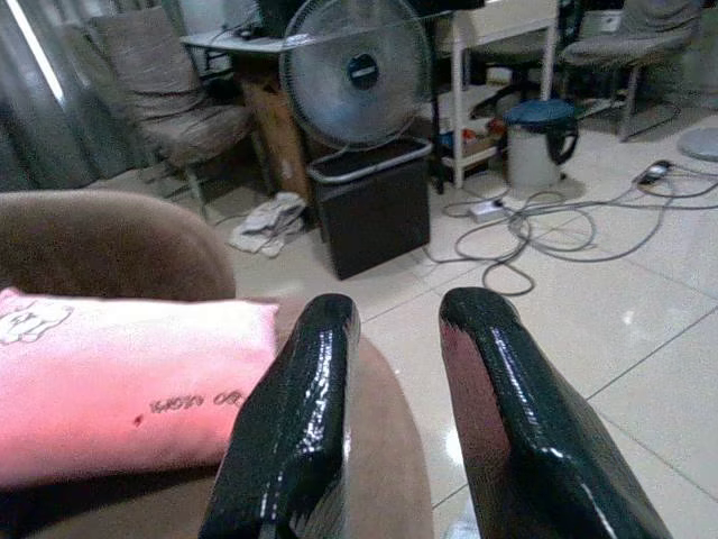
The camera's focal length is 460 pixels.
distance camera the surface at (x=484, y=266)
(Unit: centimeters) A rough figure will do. 145 cm
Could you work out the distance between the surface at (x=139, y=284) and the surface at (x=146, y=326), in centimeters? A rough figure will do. 20 cm
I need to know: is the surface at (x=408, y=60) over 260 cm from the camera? nope
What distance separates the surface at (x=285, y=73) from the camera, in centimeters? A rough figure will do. 130 cm
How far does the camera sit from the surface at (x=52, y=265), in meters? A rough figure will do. 0.71 m
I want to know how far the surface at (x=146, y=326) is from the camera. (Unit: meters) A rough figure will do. 0.59 m
